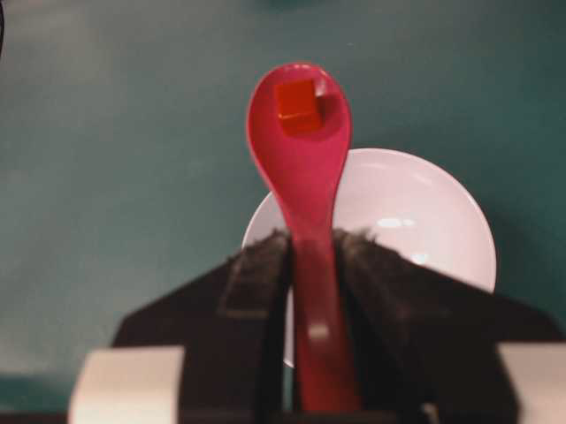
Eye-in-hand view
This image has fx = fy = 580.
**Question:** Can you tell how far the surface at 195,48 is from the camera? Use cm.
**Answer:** Maybe 51.6cm.

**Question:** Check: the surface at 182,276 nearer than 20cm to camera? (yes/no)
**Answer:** no

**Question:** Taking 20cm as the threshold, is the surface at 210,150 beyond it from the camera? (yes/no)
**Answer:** yes

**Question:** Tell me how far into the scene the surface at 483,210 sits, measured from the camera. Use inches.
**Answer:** 15.6in or so.

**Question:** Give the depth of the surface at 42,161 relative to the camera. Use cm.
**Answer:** It's roughly 50.2cm from the lens.

